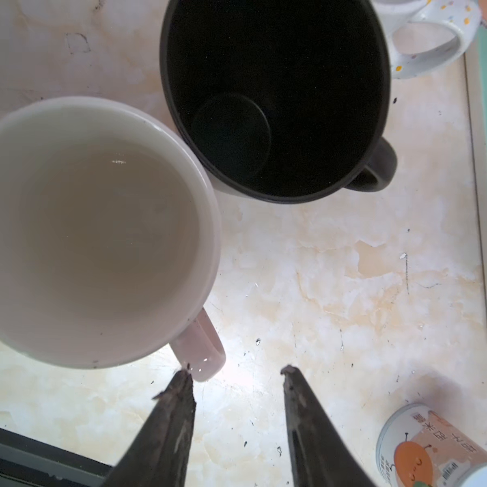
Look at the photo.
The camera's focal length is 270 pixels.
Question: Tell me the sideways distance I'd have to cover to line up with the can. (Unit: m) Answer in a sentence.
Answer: To line the gripper up with the can, it needs to move 0.148 m right.

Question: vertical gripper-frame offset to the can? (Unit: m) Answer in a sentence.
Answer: Looking through the wrist camera, the vertical separation between the gripper's forward line and the can is 0.150 m down.

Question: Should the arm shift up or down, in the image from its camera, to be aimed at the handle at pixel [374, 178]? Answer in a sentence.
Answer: To aim directly at the handle at pixel [374, 178], the end effector must shift, in its own camera frame, up.

